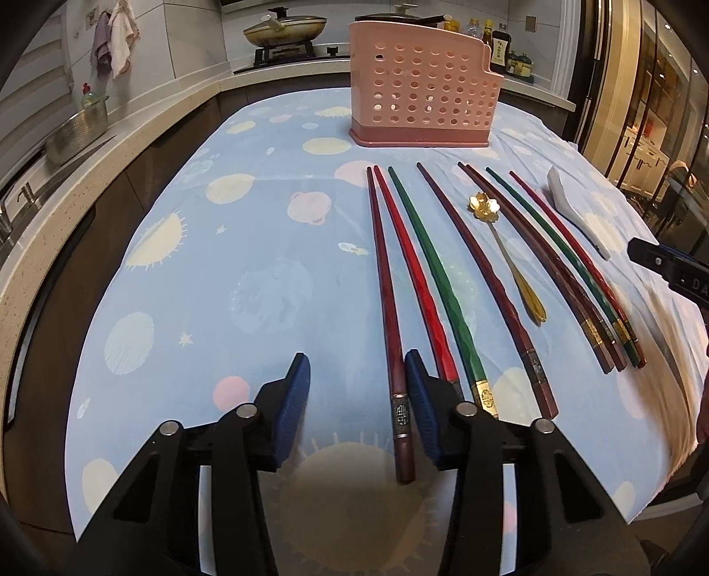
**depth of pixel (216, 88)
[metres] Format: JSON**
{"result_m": 0.553}

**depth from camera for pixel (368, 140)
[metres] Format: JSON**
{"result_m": 0.271}

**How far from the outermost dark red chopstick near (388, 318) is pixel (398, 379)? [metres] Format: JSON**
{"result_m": 0.034}

